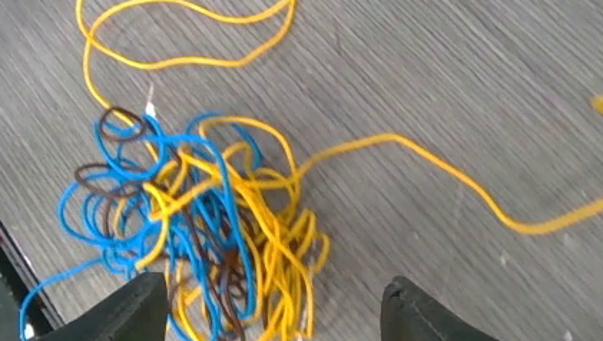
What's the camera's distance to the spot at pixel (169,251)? ~216 millimetres.
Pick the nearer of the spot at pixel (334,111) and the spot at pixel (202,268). The spot at pixel (202,268).
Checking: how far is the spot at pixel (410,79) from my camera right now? ~247 millimetres.
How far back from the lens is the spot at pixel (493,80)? ~236 millimetres.
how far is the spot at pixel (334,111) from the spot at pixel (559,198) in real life ~92 millimetres.
